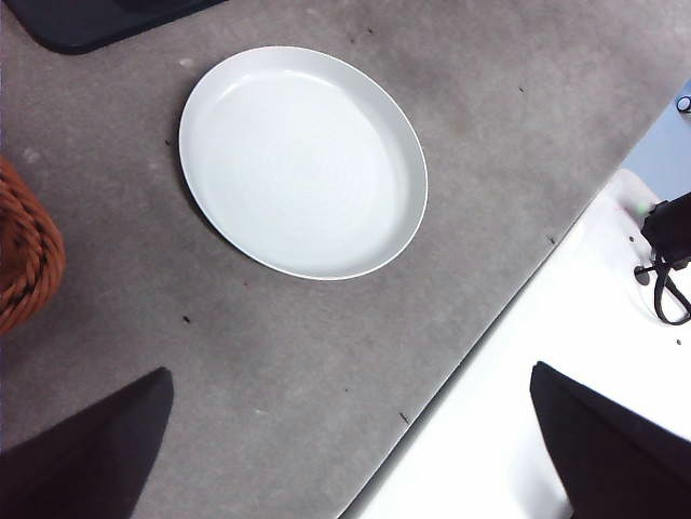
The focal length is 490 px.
1. Which direction, left or right, would a camera pan that heads toward the wicker basket @ x=32, y=253?
left
2. Relative to the wicker basket @ x=32, y=253, is steering to the left a move toward or away from it?
toward
